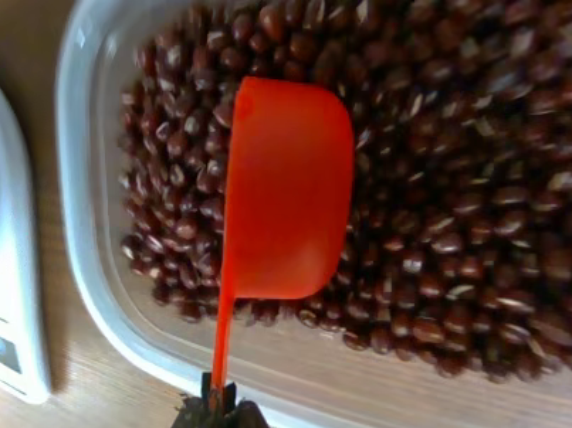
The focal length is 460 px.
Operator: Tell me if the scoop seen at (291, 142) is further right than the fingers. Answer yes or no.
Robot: yes
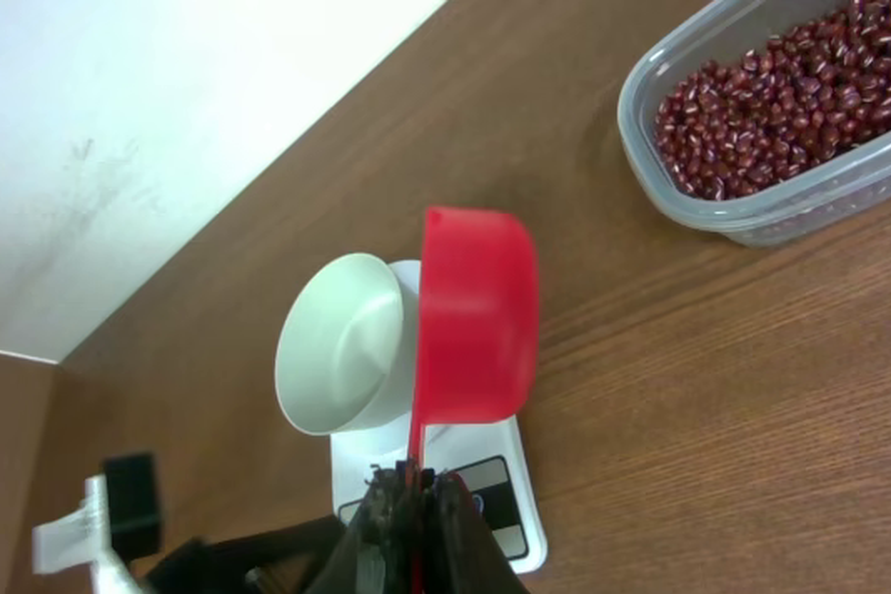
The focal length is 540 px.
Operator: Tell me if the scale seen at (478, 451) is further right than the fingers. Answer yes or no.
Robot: yes
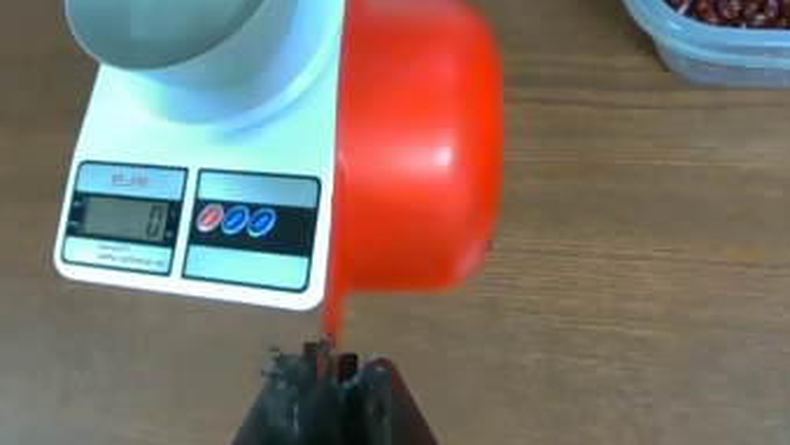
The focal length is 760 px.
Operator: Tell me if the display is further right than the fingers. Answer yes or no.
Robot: no
